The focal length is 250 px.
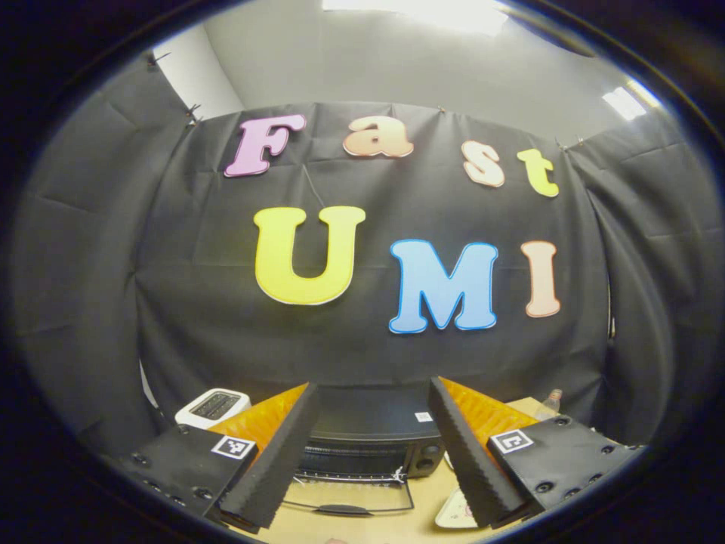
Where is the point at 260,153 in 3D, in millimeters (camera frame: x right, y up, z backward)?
(-387, 512, -759)

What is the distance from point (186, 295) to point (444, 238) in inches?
35.35

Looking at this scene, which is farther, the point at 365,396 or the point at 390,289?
the point at 390,289

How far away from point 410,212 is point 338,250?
26.7cm

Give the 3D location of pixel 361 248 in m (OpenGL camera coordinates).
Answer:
(-0.004, 0.079, -0.726)

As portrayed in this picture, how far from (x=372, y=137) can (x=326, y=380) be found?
0.97 meters

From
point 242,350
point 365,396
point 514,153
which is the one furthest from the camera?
point 514,153

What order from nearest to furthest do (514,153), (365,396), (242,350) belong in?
(365,396)
(242,350)
(514,153)

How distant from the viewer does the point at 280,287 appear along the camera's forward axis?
693 millimetres

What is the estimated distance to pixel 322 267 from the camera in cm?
71.8

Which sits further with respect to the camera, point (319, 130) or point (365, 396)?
point (319, 130)

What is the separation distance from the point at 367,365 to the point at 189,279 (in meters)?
0.68

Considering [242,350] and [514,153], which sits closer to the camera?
[242,350]

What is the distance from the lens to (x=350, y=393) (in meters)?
0.57

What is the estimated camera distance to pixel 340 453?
0.43m

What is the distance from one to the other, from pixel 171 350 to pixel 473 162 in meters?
1.39

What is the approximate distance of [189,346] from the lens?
0.66 m

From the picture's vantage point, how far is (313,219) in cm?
73.2

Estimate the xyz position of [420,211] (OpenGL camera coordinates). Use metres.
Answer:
(0.186, 0.221, -0.742)

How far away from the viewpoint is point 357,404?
503 mm

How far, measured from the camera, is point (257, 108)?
2.528 ft

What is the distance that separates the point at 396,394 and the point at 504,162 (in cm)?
103.3

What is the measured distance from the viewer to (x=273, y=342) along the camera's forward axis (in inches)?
26.94
